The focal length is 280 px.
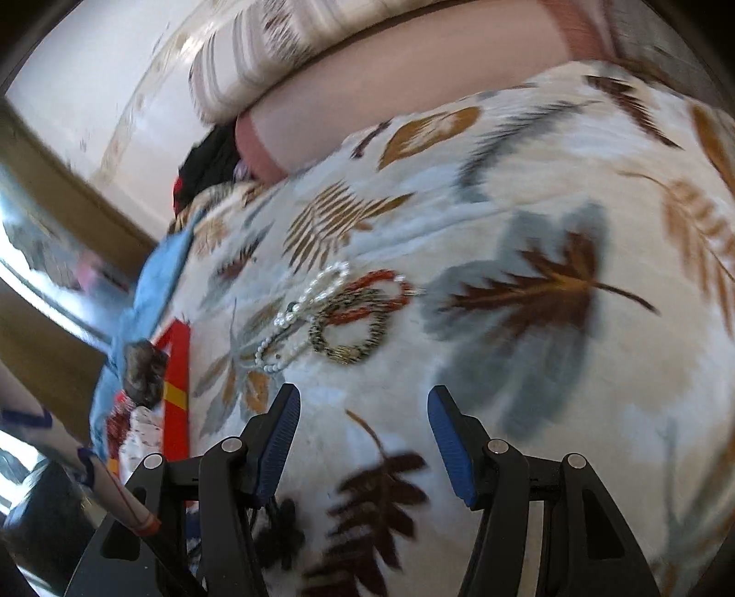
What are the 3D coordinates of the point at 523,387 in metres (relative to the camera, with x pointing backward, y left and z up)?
(-0.121, -0.080, -0.035)

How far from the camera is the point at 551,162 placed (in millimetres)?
170

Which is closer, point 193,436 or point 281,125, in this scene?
point 193,436

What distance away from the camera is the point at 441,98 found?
35.4cm

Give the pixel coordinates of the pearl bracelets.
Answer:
(302,307)

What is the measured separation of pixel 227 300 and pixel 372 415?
25.9 centimetres

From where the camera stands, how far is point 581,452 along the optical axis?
8.7 cm

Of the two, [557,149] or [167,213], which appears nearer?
[557,149]

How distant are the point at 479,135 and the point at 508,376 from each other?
0.845ft

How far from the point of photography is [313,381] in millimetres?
196

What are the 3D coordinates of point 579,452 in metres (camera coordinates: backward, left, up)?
(-0.088, -0.098, -0.061)

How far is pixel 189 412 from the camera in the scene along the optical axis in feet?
0.862

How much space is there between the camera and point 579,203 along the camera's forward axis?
143mm

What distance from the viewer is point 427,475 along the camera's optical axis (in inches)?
4.83

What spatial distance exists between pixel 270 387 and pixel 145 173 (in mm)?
1248

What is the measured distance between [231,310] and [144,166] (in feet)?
3.599

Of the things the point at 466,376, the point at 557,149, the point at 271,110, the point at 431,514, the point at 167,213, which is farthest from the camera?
the point at 167,213

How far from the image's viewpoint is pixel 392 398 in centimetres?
15.7
